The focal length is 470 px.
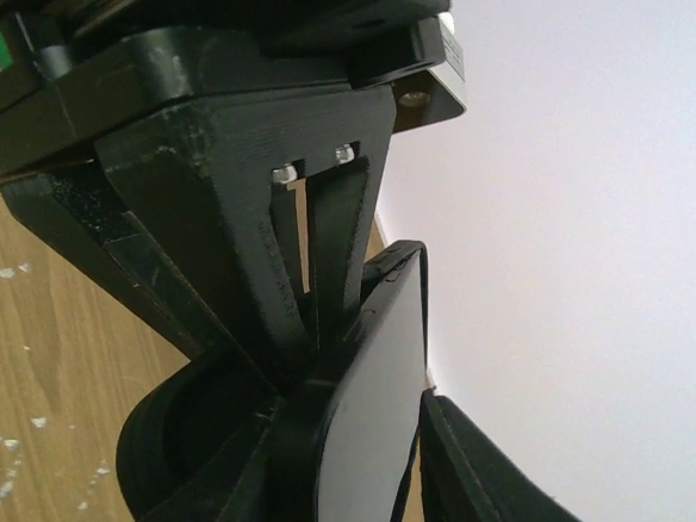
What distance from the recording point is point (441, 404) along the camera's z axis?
0.279 feet

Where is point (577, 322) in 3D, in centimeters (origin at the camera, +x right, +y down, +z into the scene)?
(22.9, 6.1, 45.9)

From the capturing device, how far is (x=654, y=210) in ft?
1.334

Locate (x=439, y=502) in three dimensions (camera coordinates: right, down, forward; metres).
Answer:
(0.012, 0.033, 0.062)

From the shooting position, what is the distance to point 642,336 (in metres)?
0.424

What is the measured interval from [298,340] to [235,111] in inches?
1.83

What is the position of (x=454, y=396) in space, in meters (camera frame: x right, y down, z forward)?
(0.128, 0.162, 0.554)

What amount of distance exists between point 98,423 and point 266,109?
0.874 ft

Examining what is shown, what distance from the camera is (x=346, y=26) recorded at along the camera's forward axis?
0.245 feet

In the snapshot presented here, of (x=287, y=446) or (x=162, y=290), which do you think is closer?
(x=287, y=446)

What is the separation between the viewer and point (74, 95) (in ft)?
0.211

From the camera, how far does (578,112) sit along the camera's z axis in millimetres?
436

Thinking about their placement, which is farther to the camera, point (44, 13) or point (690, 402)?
point (690, 402)

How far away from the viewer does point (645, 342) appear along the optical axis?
0.423 m

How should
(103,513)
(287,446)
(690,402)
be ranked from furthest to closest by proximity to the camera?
(690,402) > (103,513) > (287,446)

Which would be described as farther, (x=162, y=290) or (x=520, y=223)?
(x=520, y=223)

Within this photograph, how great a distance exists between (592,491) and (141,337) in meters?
0.459

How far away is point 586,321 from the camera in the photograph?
453 millimetres

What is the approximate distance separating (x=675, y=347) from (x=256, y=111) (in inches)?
18.46

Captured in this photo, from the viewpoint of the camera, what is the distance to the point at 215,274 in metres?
0.076

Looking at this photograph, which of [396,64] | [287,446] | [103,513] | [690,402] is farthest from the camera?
[690,402]

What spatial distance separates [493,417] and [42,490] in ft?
1.431

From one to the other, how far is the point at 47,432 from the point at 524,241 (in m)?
0.431
